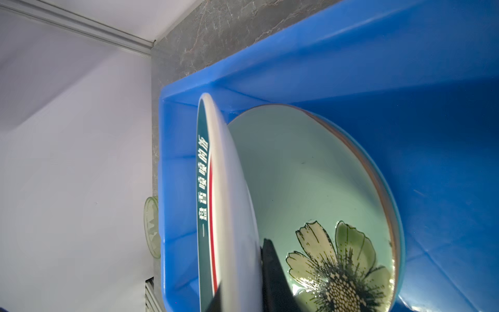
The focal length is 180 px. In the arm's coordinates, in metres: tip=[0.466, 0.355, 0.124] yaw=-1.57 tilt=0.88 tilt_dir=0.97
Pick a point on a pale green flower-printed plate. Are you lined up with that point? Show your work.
Pale green flower-printed plate: at (310, 175)
Where the gripper would land if it went straight down: (310, 214)
Offset right in the picture ~ 0.001 m
Offset up in the picture ~ 0.030 m
Picture right, in the arm's axes = (cos(yaw), sin(yaw)) = (cos(-1.57), sin(-1.57)) = (0.001, -1.000)
Picture up, in the arm's axes = (-sin(yaw), cos(yaw)) = (1.000, 0.001)
Move = offset right * picture right + offset up * picture up = 0.001 * (0.001, -1.000) + 0.030 * (1.000, 0.001) = (0.030, -0.001) m
New position = tip + move = (0.466, 0.355) + (0.030, -0.001) = (0.496, 0.354) m
Distance to move = sqrt(0.030**2 + (-0.001)**2) = 0.030 m
Lined up (within 0.02 m)? 0.030 >= 0.02, so no
